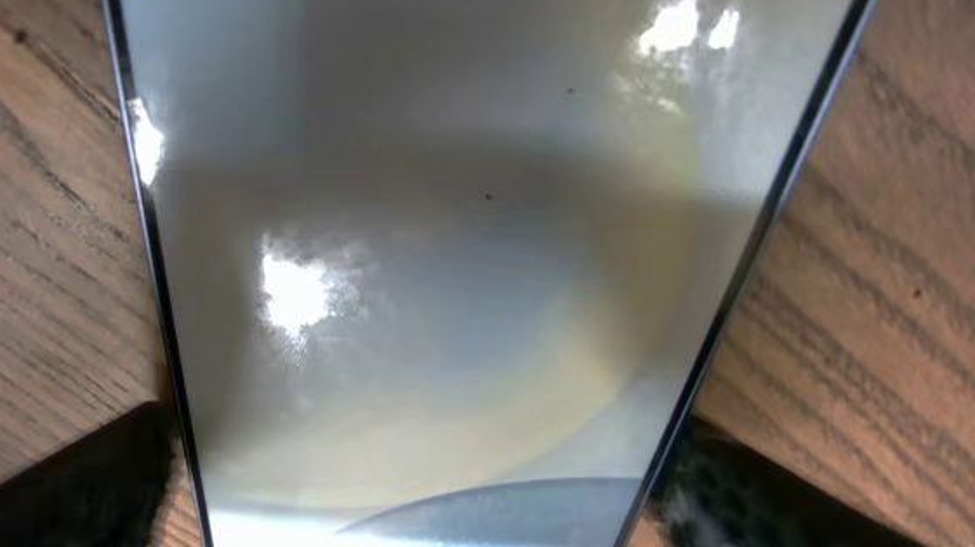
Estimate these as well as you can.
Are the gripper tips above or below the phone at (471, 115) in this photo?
Below
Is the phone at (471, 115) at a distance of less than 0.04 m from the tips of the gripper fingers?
No
